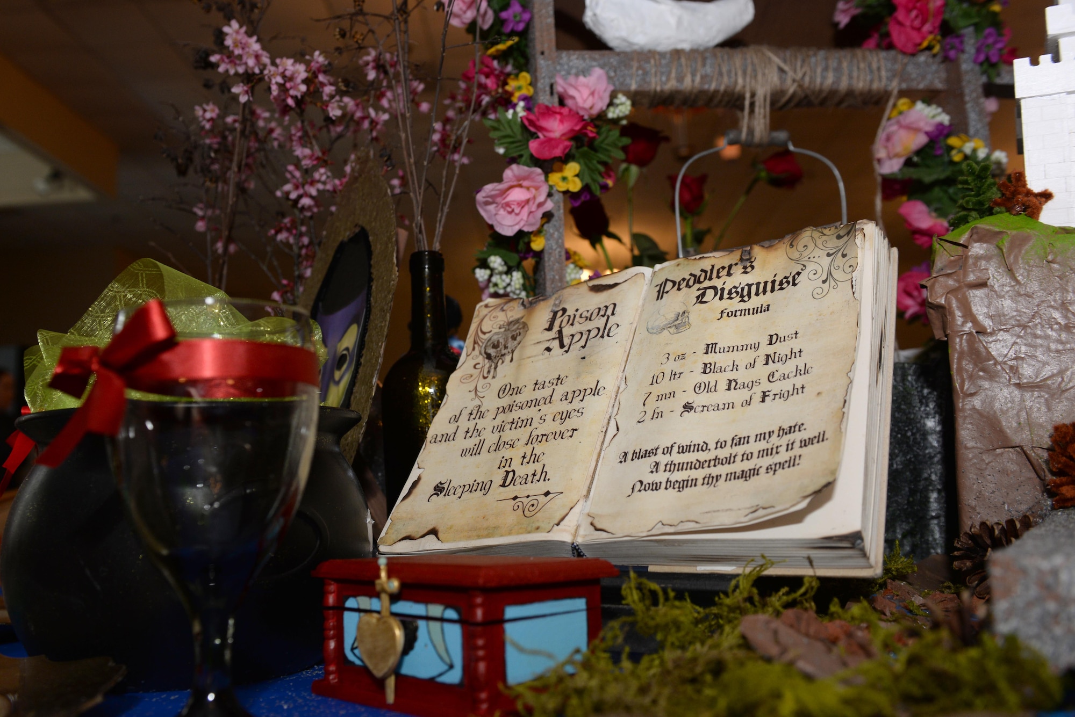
Next, the distance between the point at (617, 53) and the open spell book @ (675, 414).
1: 37cm 2: 52cm
2
what is distance of the dark green glass bottle to the camera
1: 54cm 2: 89cm
2
In terms of depth, which comes first from the camera: the point at (614, 501) or the point at (617, 53)?
1: the point at (614, 501) 2: the point at (617, 53)
1
how far away is the dark green glass bottle @ (416, 374) from the aged parchment page @ (732, 388)
1: 33cm 2: 49cm
1
